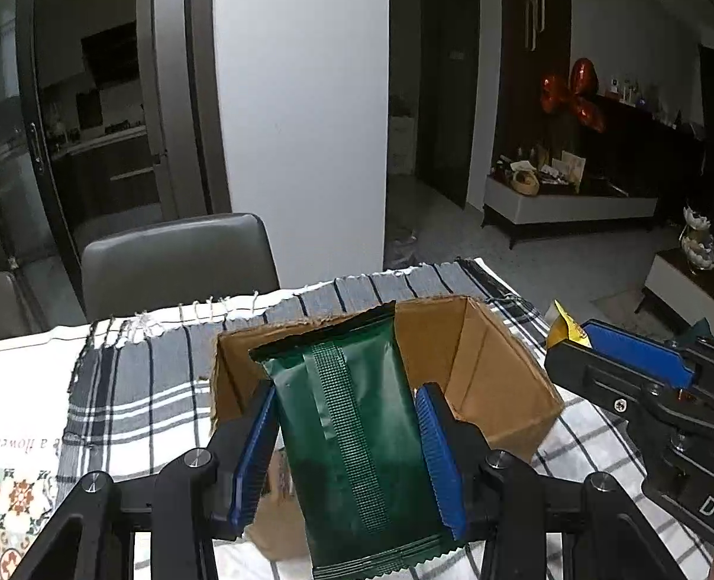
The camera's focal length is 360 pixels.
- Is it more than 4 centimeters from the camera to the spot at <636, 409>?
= yes
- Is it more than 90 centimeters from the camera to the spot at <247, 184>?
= yes
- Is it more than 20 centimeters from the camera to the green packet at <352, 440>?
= no
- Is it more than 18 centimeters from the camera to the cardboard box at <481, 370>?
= yes
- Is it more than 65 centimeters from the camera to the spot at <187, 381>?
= no
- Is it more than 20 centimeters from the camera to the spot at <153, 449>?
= yes
